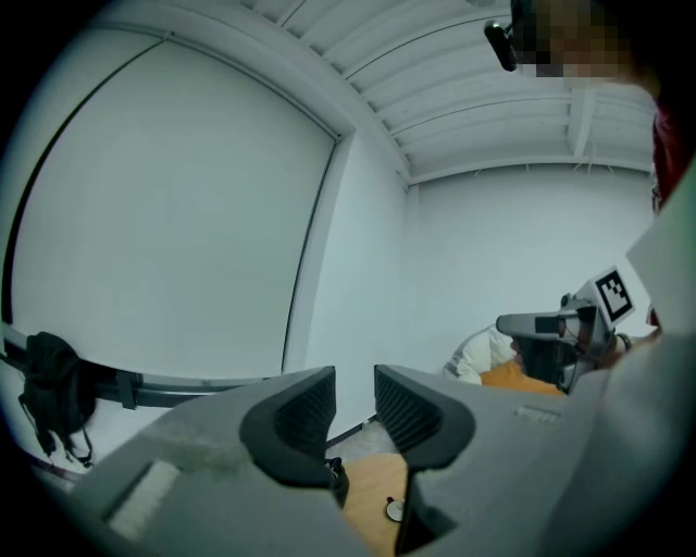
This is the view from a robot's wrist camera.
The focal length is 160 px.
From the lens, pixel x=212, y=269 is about 0.64 m away.
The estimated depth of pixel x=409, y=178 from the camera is 1.70 m.
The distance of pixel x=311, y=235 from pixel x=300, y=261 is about 0.19 m.
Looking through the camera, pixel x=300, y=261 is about 1.02 m away.
